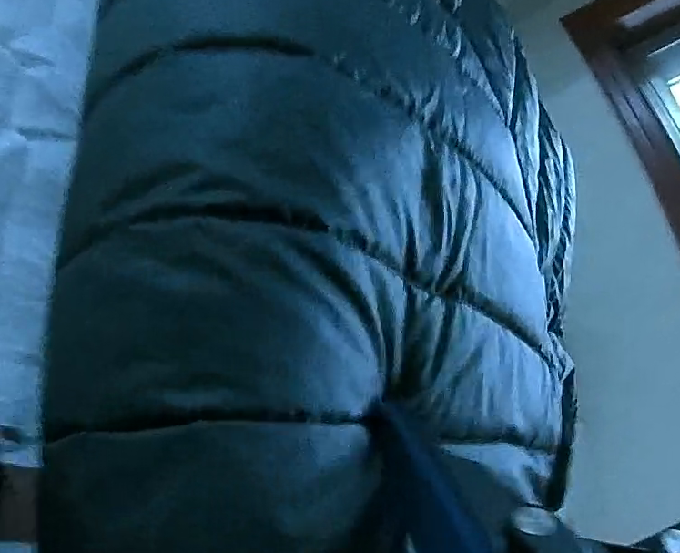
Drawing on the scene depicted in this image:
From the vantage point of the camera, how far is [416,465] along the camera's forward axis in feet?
0.304

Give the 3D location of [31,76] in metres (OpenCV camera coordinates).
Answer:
(-0.079, -0.054, 0.123)

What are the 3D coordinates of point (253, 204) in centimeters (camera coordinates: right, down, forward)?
(-1.5, -1.2, 9.3)

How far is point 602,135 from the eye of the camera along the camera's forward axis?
861 millimetres

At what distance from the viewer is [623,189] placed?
2.694ft

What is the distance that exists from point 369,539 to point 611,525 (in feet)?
2.585

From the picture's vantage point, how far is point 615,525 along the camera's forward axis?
684 millimetres

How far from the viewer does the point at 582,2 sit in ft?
3.052

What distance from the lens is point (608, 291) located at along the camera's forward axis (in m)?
0.797

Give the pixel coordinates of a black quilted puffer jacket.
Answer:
(279, 239)

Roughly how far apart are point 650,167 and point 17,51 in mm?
923

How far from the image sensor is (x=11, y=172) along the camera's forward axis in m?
0.110

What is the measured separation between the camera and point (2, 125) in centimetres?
11.1
